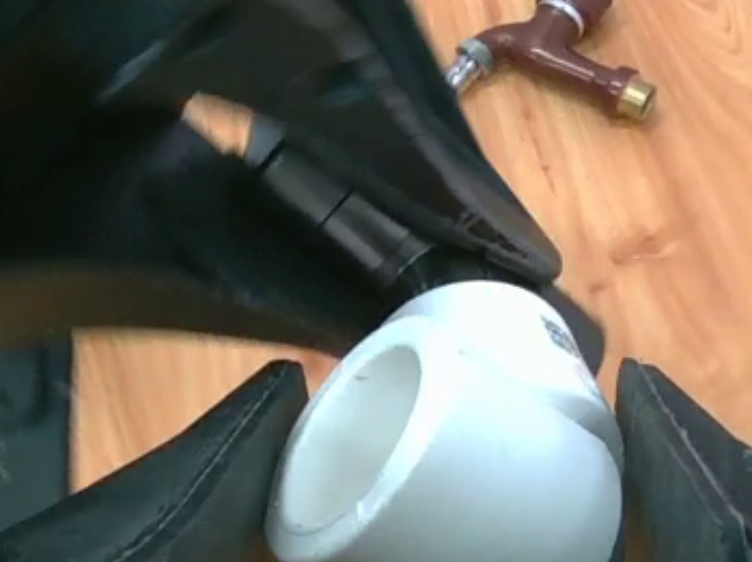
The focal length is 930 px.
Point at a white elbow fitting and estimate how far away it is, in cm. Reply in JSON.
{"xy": [444, 500], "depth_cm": 11.2}
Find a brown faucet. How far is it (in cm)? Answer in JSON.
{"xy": [533, 44], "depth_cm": 50.3}
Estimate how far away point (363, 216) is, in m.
0.16
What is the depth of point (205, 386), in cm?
44.1
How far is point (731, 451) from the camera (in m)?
0.10
